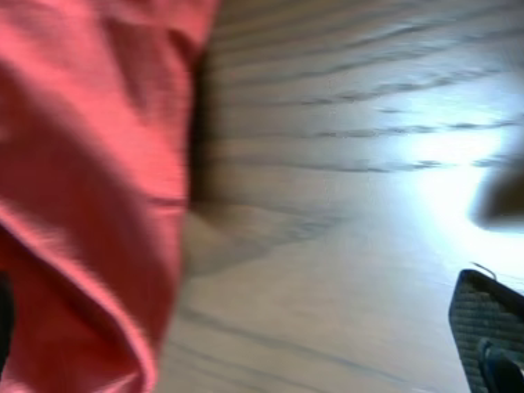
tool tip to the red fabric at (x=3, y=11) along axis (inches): 1.9
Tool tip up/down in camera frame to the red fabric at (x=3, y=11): up
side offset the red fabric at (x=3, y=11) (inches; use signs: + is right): -2.4
